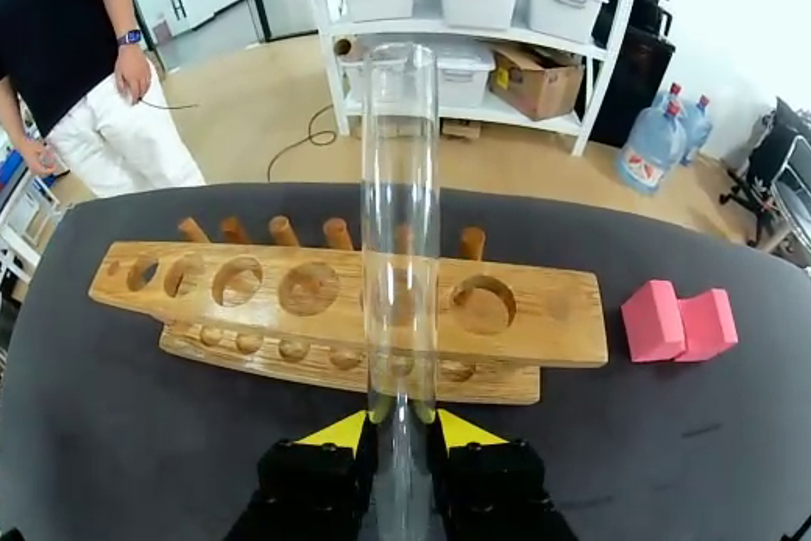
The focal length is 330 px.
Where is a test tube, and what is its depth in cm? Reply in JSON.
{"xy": [403, 99], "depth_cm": 8.3}
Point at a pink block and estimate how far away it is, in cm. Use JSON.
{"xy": [655, 332], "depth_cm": 15.7}
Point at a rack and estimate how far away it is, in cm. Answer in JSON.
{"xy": [599, 56], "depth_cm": 88.0}
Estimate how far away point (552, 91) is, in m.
1.10
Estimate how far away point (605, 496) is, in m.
0.14
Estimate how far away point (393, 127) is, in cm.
8.5
